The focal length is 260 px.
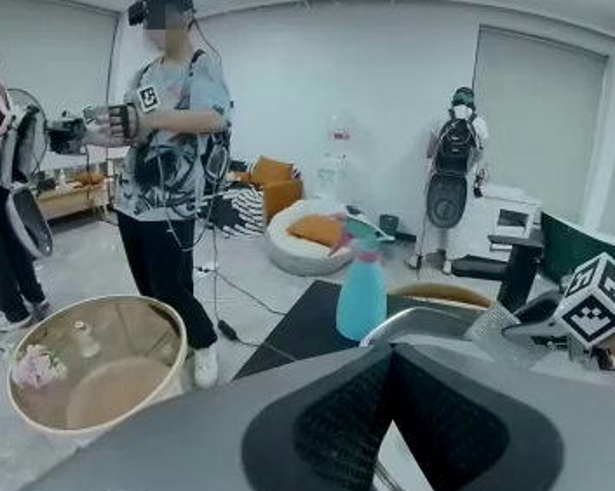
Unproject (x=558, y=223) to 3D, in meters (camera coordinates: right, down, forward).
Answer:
(2.152, -0.134, 1.613)

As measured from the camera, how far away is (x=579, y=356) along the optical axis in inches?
8.31

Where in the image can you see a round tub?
(96, 364)

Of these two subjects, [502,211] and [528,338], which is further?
[502,211]

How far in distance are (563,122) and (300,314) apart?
10.414ft

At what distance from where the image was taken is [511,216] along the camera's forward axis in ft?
6.089

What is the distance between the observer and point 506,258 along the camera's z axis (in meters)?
1.993

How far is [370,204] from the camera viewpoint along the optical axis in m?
2.871

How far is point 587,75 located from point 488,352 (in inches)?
132.25

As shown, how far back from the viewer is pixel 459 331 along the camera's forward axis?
428 millimetres

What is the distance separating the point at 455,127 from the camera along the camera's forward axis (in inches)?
65.88

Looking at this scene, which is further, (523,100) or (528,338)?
(523,100)

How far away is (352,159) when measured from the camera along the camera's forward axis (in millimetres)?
2785

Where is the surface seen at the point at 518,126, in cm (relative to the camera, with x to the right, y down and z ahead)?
(211.8, -122.9, 194.6)

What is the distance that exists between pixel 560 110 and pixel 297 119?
3.003m

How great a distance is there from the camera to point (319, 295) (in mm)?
558

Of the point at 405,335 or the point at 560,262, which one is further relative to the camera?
the point at 560,262

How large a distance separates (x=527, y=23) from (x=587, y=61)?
0.831 meters
